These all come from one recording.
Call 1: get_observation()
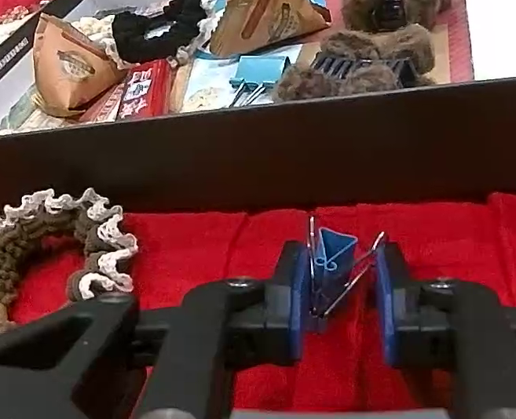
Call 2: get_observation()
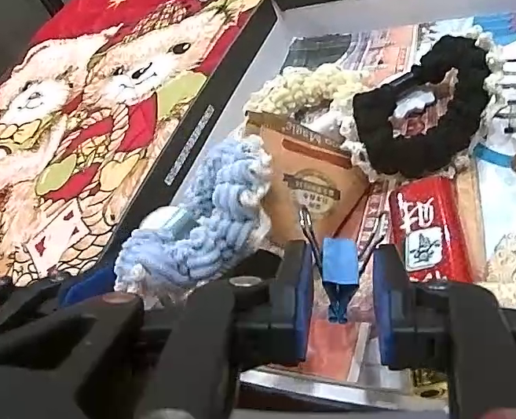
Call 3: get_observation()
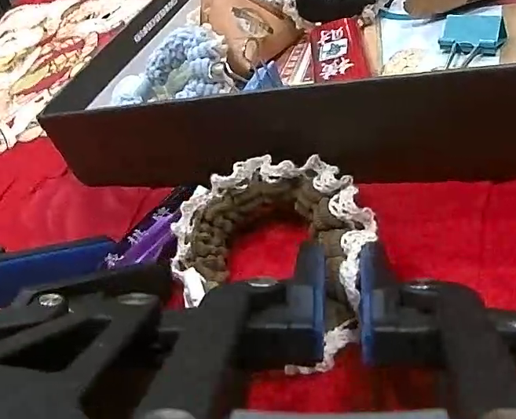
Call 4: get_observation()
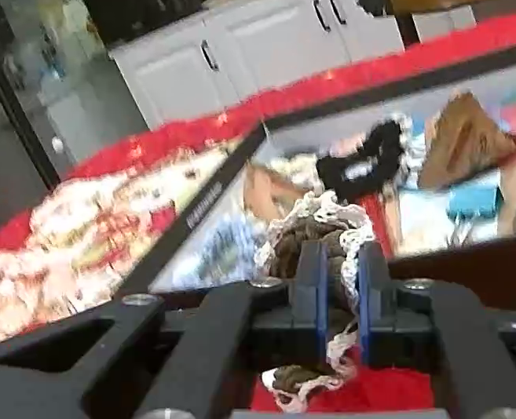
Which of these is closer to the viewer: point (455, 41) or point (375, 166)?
point (375, 166)
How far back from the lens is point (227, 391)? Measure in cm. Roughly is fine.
7 centimeters
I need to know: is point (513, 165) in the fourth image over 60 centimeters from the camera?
no
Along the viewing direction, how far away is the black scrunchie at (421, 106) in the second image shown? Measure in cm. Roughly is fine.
23 centimeters
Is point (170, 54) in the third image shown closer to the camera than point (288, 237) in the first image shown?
no
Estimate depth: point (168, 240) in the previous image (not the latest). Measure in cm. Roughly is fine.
19 centimeters
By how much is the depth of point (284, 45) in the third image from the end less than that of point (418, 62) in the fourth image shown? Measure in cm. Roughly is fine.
21 centimeters
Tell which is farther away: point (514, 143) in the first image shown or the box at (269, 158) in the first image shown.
the box at (269, 158) in the first image shown
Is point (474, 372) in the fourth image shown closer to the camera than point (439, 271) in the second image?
yes
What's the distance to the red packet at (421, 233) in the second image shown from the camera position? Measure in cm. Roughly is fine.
19 centimeters
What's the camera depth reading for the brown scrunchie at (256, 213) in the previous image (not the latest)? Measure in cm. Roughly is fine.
19 centimeters
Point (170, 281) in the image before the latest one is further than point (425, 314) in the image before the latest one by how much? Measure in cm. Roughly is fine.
8 centimeters
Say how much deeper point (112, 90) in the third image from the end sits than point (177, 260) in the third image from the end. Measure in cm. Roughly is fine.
24 centimeters
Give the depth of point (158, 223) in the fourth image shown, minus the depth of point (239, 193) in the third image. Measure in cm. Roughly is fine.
30 centimeters
